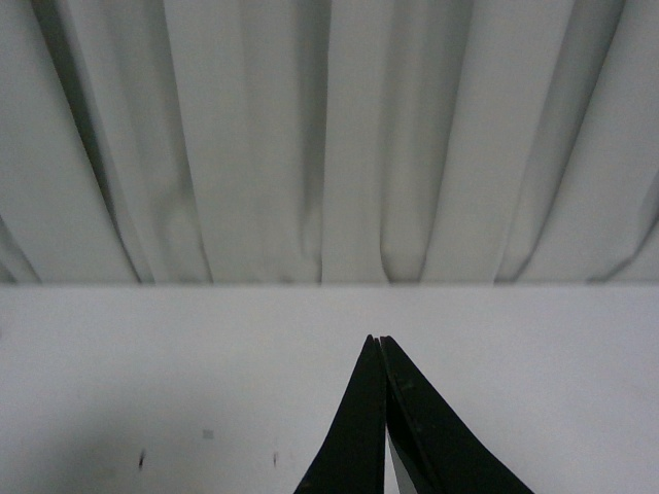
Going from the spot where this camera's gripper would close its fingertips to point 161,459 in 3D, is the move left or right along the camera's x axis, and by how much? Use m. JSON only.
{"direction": "left", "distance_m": 0.152}

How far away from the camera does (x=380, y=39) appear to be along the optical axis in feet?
1.134

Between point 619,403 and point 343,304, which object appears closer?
point 619,403

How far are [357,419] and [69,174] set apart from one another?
1.603 ft

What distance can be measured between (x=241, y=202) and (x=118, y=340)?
213mm

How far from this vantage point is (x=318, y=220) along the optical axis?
48.8 centimetres

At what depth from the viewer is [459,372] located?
1.398 feet

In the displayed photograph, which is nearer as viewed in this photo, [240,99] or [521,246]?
[240,99]

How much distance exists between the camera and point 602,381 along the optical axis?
0.414 m

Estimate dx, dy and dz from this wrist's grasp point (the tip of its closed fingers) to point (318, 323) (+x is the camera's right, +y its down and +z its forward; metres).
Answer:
(-0.021, 0.063, 0.388)

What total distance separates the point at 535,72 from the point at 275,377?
37.7 centimetres

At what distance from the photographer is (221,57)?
0.363m

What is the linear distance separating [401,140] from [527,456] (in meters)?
0.314

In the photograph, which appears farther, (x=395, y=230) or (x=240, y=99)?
(x=395, y=230)

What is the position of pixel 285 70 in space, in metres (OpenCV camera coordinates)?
(-0.041, -0.169, 0.380)

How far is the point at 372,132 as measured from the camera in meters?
0.397

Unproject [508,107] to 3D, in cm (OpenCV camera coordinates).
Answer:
(16.3, -13.2, 37.3)

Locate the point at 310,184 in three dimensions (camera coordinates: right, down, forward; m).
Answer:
(-0.022, -0.075, 0.460)

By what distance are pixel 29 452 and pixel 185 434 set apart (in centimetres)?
13.5

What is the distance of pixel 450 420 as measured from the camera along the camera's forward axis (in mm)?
70

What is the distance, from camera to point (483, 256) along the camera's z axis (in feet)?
1.654

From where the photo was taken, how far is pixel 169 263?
0.537 metres

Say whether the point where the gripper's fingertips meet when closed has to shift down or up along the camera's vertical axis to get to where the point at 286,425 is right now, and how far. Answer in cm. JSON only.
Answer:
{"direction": "down", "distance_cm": 13.7}

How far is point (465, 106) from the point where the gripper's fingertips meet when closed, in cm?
33.7

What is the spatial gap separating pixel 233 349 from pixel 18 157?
30.8 cm
